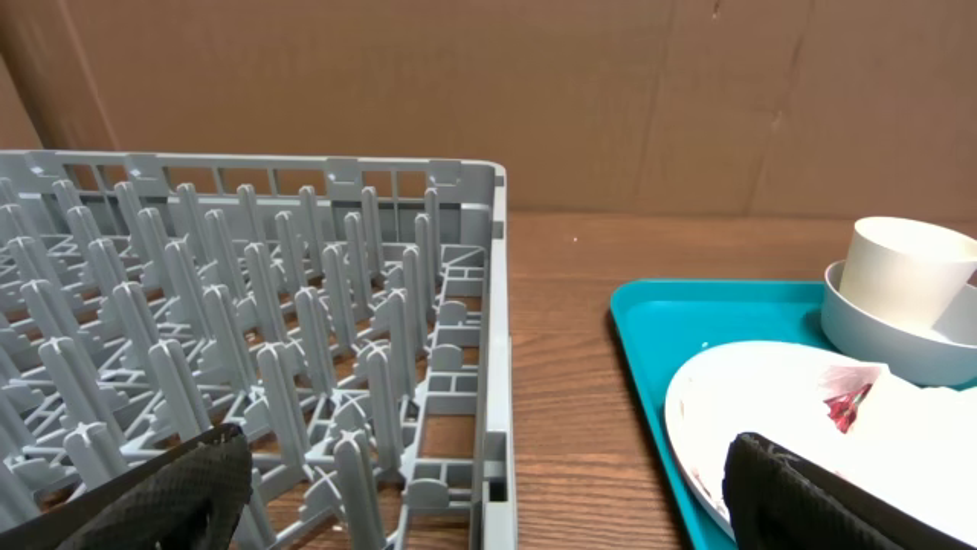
end effector approach distance the teal tray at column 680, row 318 - 294 millimeters
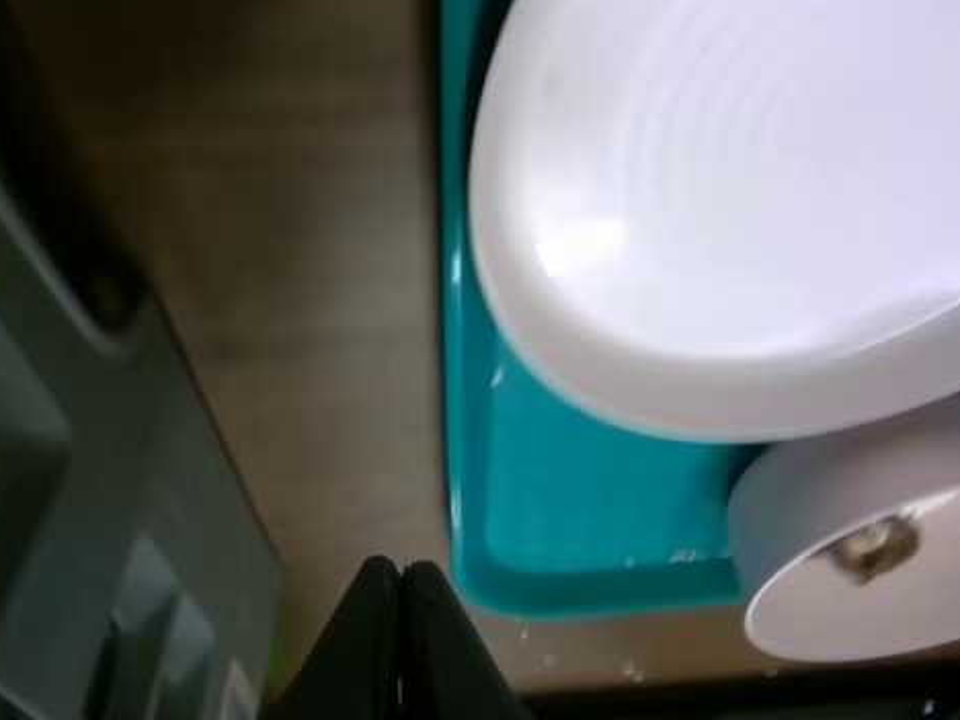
end effector approach distance the large white plate at column 762, row 177 - 98 millimeters
